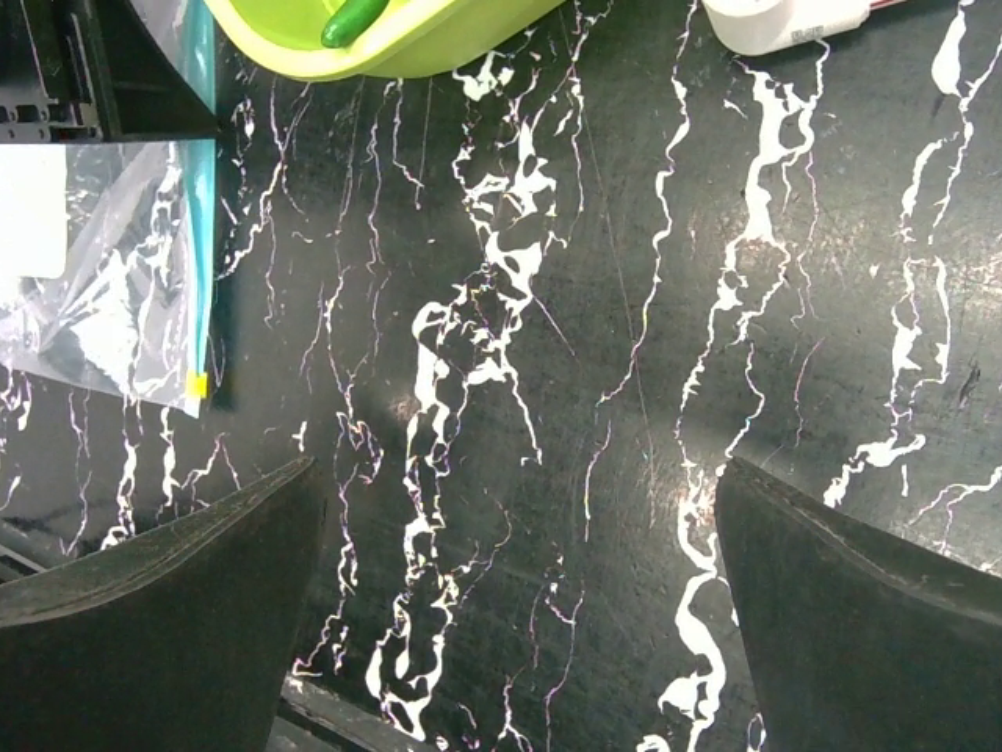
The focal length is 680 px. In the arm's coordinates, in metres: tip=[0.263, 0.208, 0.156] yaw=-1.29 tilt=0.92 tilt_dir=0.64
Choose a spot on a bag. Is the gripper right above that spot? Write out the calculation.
Bag: pixel (19, 282)
Going straight down, the gripper lands at: (664, 416)
Gap right in the picture ≈ -0.420 m
Gap up in the picture ≈ 0.076 m
Picture right, in the arm's axes = (cos(yaw), sin(yaw)) = (cos(-1.29), sin(-1.29)) = (0.277, -0.961)
Picture up, in the arm's axes = (-sin(yaw), cos(yaw)) = (0.961, 0.277)
Move = gap right × picture right + gap up × picture up = -0.420 × (0.277, -0.961) + 0.076 × (0.961, 0.277) = (-0.043, 0.425) m
Goal = tip + move = (0.263, 0.208) + (-0.043, 0.425) = (0.220, 0.633) m
Length of the move = √((-0.043)² + 0.425²) = 0.427 m
Lined up (within 0.02 m)? 0.427 ≥ 0.02, so no
